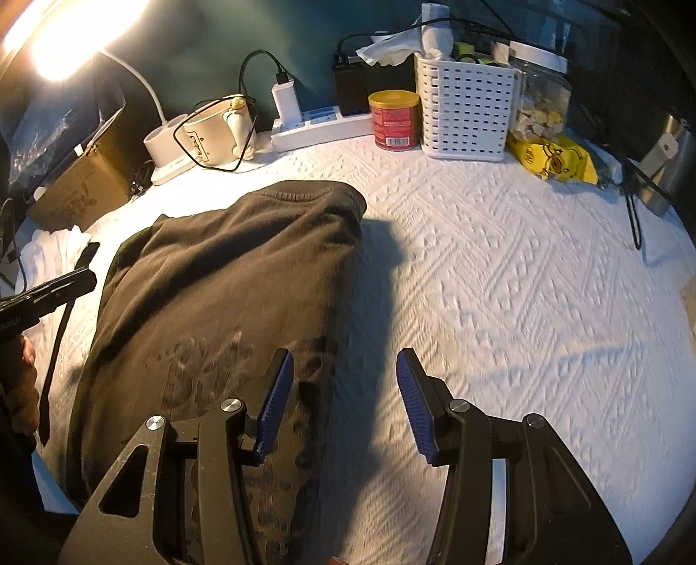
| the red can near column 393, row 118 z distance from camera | 24.5 centimeters |
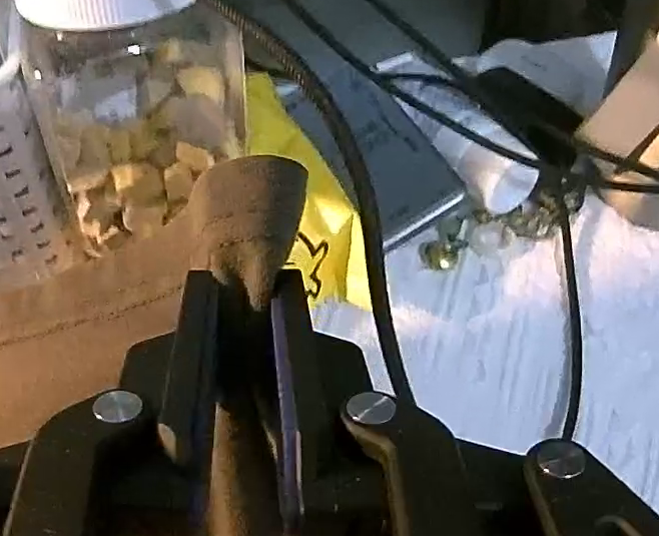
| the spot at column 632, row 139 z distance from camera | 23.9 centimeters |
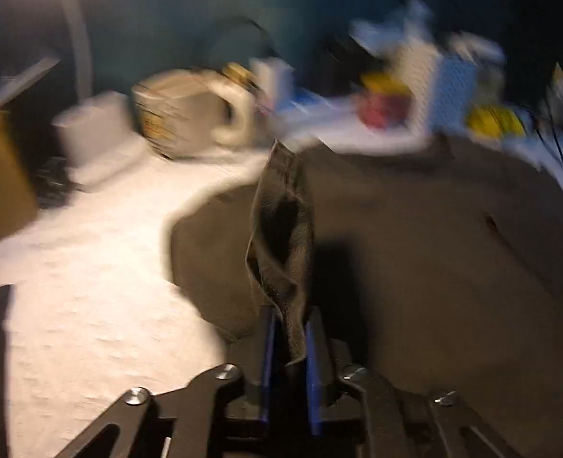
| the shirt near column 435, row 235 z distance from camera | 20.0 centimeters |
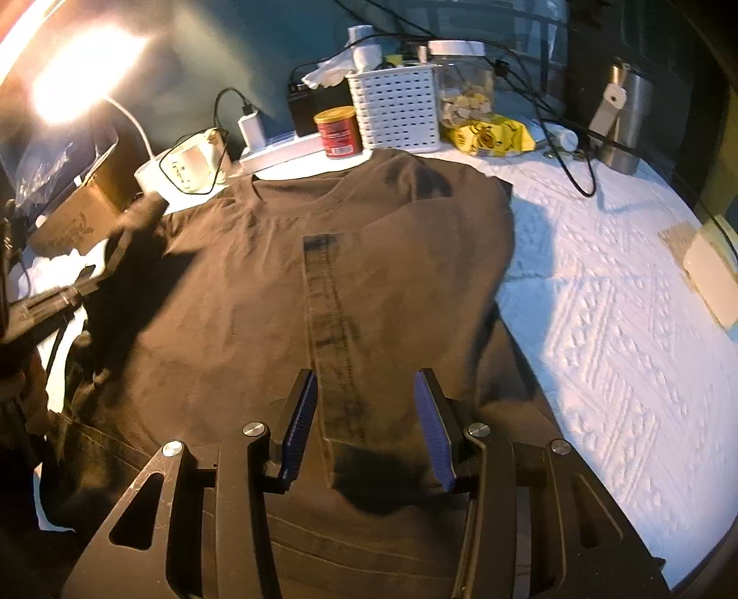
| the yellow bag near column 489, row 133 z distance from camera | 26.2 centimeters |
